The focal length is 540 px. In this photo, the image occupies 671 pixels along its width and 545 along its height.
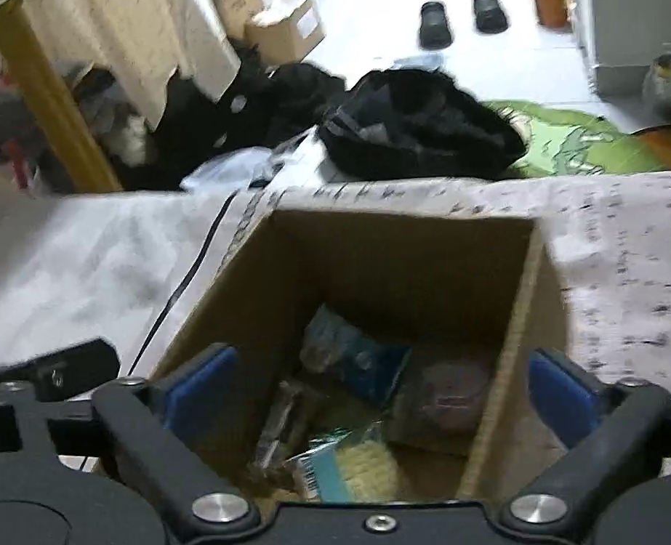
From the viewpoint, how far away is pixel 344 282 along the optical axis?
12.47 inches

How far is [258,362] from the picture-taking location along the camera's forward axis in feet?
0.984

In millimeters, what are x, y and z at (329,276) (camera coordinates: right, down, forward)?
(-3, 2, 319)

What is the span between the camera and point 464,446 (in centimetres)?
26.0

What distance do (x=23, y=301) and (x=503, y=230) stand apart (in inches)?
19.24

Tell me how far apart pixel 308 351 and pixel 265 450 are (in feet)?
0.201

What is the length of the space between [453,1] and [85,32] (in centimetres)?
137.6

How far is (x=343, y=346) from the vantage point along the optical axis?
30.3cm

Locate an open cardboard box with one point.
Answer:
(520,280)

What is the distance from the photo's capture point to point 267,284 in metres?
0.305

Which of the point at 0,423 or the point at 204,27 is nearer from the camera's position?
the point at 0,423

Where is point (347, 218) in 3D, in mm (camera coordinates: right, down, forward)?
(6, -28, 283)

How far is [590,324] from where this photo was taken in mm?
294

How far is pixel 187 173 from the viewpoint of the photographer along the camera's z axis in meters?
1.367

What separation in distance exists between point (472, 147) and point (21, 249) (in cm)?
78.8

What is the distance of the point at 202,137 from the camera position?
1.342 metres

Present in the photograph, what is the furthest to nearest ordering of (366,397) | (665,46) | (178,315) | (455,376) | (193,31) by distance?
(665,46) → (193,31) → (178,315) → (366,397) → (455,376)

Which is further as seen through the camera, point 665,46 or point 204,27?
point 665,46
